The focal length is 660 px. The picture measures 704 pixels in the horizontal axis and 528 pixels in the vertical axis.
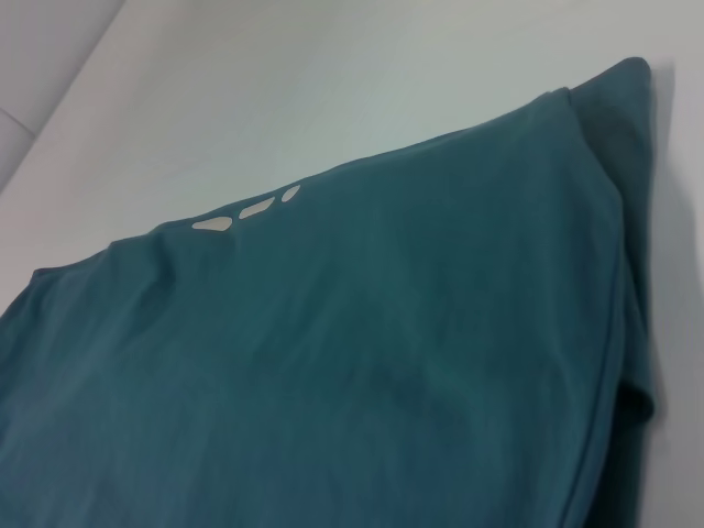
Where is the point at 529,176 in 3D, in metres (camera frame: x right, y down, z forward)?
(0.076, -0.041, 0.297)

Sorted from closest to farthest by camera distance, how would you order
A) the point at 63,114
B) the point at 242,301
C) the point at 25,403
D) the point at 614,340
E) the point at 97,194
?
the point at 614,340 < the point at 242,301 < the point at 25,403 < the point at 97,194 < the point at 63,114

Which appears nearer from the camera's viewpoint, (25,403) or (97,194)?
(25,403)

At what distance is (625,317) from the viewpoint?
239mm

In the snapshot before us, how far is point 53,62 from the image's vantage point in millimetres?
1058

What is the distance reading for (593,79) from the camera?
312 mm

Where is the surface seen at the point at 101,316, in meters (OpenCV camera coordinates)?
(-0.190, 0.036, 0.498)

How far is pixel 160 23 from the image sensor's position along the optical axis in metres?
0.956

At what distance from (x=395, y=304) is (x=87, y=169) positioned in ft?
1.868

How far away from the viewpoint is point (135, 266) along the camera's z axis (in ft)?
1.657

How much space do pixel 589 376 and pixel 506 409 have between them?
31 millimetres

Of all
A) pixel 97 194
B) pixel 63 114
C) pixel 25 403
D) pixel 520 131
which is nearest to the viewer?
pixel 520 131

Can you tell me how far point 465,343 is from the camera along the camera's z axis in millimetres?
266

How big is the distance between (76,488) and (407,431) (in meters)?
0.225

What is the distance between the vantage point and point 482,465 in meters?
0.231

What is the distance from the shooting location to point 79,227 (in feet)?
2.168

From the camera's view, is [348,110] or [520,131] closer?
[520,131]

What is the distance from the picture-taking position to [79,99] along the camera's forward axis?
993 mm

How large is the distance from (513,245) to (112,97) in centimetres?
74.5

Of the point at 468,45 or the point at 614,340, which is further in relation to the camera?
the point at 468,45

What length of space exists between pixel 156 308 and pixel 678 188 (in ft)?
1.069

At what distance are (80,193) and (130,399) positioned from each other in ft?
1.306

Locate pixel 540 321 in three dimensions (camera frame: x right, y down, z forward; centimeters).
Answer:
(6.8, 2.0, 25.0)
